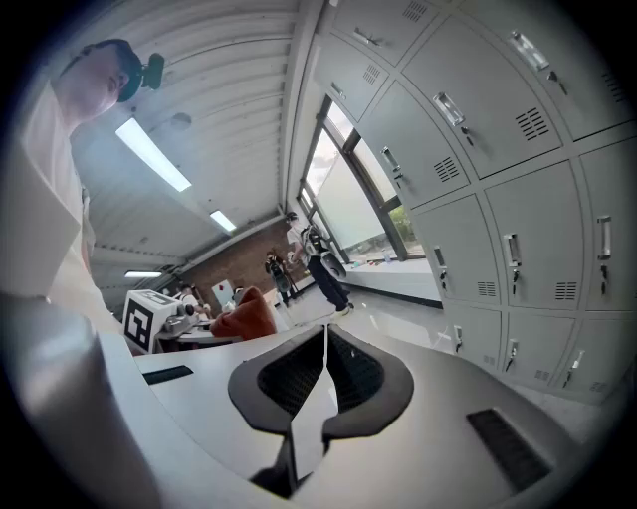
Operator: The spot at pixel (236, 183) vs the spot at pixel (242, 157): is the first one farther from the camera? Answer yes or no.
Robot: Yes
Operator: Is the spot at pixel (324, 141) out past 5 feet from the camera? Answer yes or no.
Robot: Yes
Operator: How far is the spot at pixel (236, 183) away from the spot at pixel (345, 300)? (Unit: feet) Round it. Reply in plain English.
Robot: roughly 9 feet
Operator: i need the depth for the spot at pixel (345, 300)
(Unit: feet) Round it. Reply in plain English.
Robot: Estimated at 7 feet.
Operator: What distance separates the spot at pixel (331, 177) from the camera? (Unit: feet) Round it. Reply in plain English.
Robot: About 7 feet from the camera.
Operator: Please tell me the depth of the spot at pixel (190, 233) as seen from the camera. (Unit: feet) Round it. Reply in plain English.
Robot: 10 feet, roughly.
